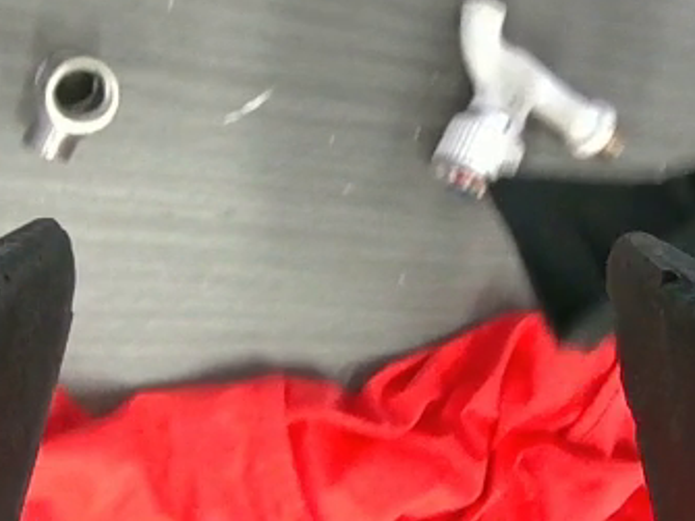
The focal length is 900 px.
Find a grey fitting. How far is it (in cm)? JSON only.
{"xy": [73, 81], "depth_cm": 32.5}
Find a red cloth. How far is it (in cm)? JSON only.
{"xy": [268, 503], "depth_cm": 38.8}
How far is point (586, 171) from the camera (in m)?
0.467
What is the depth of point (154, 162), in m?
0.379
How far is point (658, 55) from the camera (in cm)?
47.4
